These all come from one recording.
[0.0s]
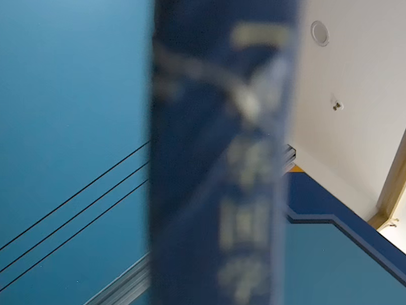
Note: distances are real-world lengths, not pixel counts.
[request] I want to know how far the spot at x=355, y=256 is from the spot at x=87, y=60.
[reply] Somewhere around 598 mm.
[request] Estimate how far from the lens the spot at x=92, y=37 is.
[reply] Maybe 438 mm.
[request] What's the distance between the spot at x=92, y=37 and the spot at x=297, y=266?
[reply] I'd say 545 mm.
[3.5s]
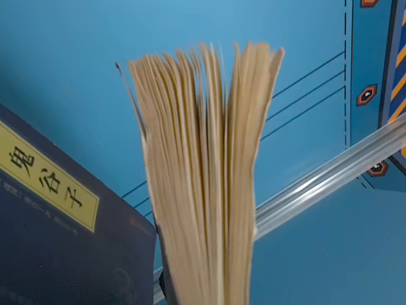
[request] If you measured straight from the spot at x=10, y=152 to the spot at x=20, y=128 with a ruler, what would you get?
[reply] They're about 22 mm apart.
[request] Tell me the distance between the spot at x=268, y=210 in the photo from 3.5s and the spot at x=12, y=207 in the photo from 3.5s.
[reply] ~602 mm
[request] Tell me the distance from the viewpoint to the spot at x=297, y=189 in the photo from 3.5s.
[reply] Approximately 729 mm.
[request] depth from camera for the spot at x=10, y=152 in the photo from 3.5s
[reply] That's 209 mm.
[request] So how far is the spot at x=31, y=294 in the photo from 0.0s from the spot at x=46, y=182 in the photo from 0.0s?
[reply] Best guess: 230 mm.
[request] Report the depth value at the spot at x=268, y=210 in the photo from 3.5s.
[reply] 728 mm.
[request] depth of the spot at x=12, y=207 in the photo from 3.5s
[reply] 189 mm, roughly.
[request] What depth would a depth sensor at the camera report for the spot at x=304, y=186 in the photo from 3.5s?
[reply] 729 mm or so.
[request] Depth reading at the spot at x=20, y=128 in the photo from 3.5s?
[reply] The depth is 226 mm.
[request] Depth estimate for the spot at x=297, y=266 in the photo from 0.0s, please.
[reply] Roughly 683 mm.
